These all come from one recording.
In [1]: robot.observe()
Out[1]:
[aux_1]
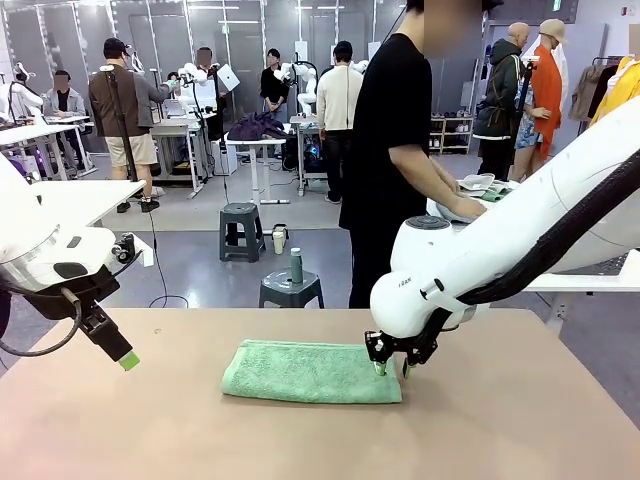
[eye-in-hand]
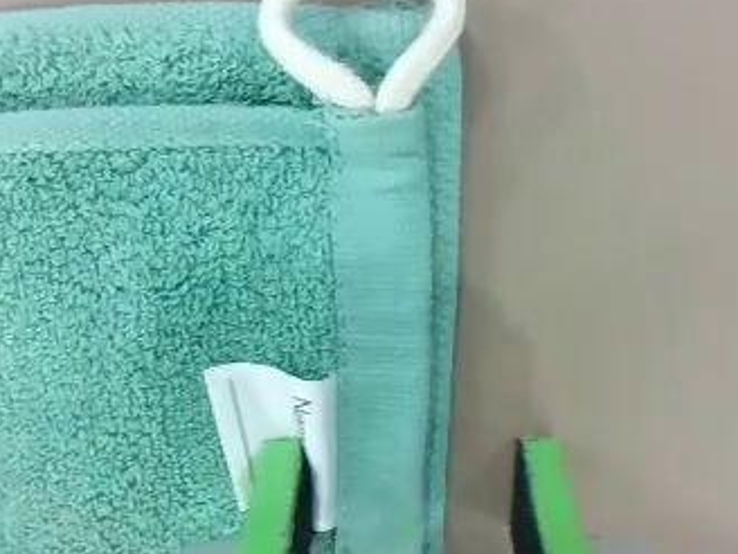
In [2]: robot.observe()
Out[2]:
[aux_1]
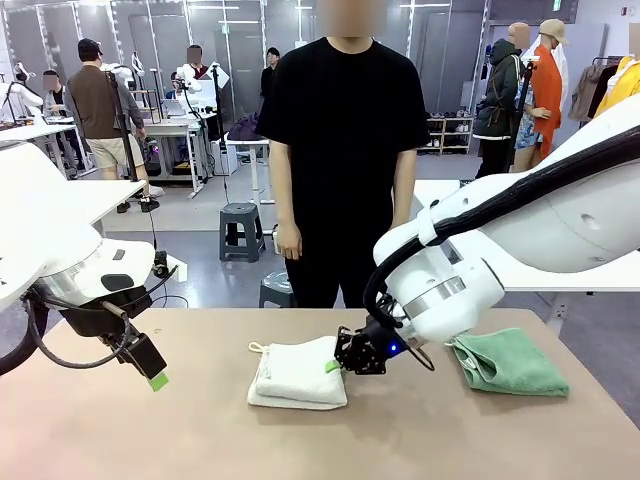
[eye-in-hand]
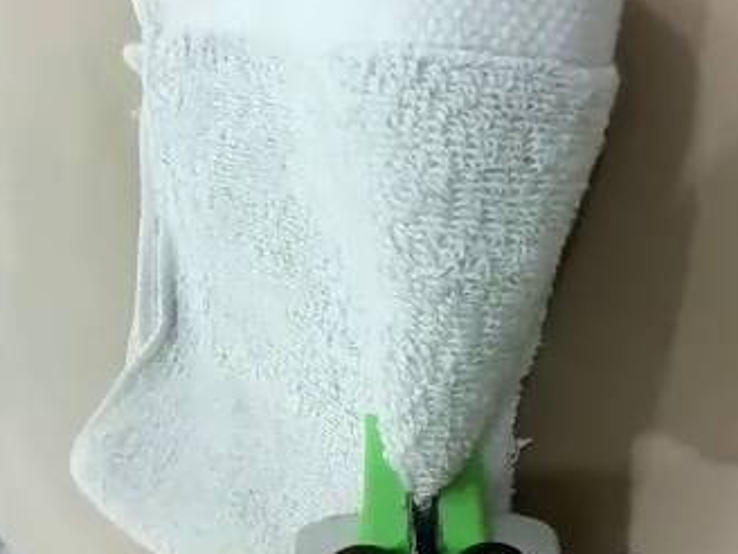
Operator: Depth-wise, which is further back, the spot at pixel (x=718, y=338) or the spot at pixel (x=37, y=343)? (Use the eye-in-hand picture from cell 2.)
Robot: The spot at pixel (x=37, y=343)
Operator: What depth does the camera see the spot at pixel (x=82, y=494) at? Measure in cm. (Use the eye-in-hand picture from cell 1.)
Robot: Roughly 16.4 centimeters
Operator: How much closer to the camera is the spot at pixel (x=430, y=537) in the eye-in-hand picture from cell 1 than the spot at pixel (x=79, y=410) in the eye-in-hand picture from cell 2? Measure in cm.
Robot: 24.0 centimeters
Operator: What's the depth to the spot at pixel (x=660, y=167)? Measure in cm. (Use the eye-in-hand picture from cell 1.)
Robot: Roughly 13.9 centimeters
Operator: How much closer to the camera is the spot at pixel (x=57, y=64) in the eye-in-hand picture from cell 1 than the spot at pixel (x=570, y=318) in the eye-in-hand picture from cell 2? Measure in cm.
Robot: 2.3 centimeters
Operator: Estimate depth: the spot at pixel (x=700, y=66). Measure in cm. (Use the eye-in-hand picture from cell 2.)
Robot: Roughly 13.1 centimeters
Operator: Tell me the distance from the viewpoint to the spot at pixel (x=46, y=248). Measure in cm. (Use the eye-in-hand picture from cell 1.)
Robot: Roughly 14.7 centimeters
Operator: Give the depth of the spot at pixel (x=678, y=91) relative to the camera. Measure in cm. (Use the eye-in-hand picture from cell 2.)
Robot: Roughly 13.6 centimeters
